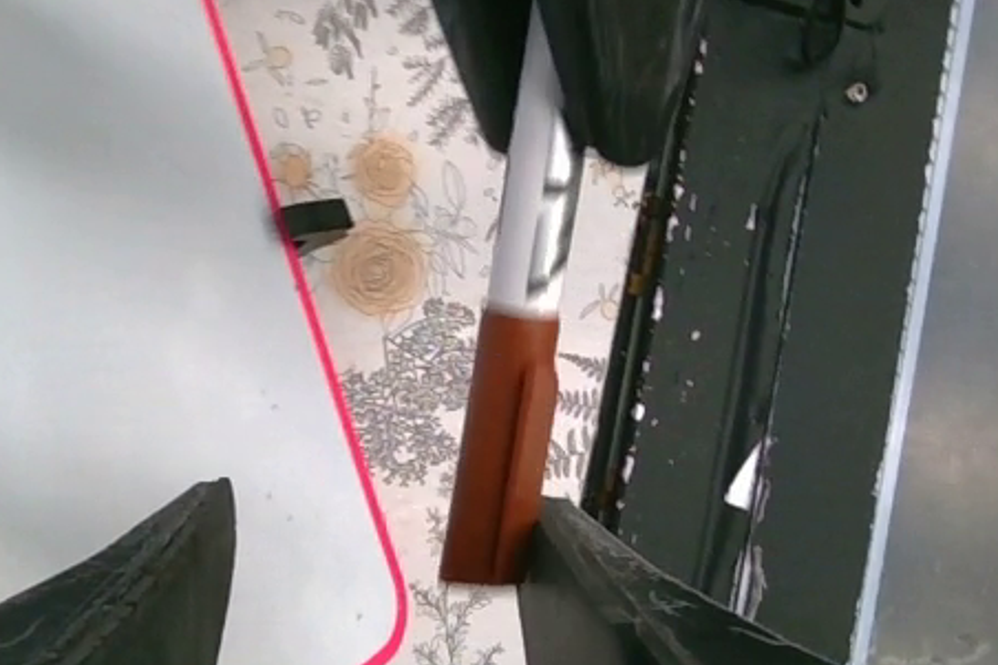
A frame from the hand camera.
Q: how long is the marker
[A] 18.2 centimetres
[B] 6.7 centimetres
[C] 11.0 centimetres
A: B
